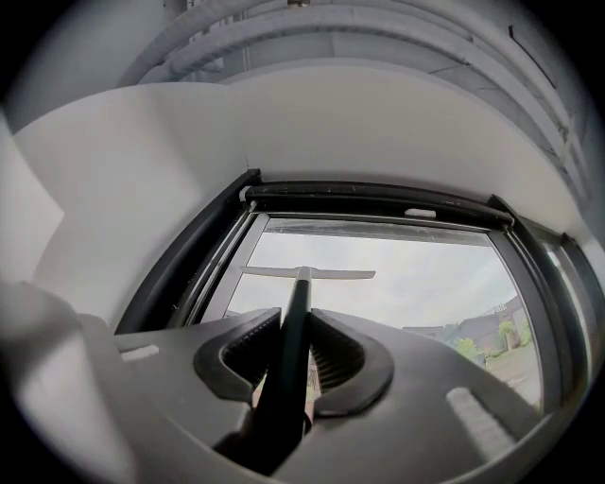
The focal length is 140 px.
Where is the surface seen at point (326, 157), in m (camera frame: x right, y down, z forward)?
(0.070, -0.220, 0.349)

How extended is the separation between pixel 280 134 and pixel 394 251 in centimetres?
41.4

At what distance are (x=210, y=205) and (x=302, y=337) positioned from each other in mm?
291

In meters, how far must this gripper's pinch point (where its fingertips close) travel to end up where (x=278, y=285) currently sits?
0.173

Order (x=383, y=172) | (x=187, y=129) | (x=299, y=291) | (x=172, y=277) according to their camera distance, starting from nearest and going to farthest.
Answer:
(x=299, y=291)
(x=172, y=277)
(x=187, y=129)
(x=383, y=172)

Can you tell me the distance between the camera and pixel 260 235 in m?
0.357

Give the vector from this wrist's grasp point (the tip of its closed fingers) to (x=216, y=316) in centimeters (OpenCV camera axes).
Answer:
(-12.9, 7.3, 8.9)

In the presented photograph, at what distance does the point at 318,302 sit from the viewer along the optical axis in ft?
0.828

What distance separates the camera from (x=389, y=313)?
0.724 ft

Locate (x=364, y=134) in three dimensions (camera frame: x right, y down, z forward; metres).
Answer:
(0.158, -0.259, 0.289)

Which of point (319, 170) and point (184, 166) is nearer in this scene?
point (184, 166)

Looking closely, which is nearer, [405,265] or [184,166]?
[184,166]

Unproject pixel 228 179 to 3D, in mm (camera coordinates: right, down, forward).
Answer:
(-184, -153, 325)

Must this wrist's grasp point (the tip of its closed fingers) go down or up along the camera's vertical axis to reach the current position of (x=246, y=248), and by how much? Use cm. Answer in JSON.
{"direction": "up", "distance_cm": 3.4}

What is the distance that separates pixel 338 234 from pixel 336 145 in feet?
0.767

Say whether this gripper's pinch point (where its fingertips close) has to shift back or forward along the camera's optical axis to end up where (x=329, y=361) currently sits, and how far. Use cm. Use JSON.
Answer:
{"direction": "back", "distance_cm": 3.4}

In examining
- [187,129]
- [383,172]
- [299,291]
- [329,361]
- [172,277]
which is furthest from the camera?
[383,172]

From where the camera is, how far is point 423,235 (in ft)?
1.035

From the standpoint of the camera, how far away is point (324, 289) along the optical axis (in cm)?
26.7

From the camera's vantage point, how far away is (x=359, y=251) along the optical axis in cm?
31.4

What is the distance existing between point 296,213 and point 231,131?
28.4 centimetres

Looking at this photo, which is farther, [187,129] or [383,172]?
[383,172]

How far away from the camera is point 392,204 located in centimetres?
25.9

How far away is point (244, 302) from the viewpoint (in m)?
0.243

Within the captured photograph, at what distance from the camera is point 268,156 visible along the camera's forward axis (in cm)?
37.2

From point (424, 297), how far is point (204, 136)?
0.567 metres

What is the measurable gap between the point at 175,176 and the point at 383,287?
439 millimetres
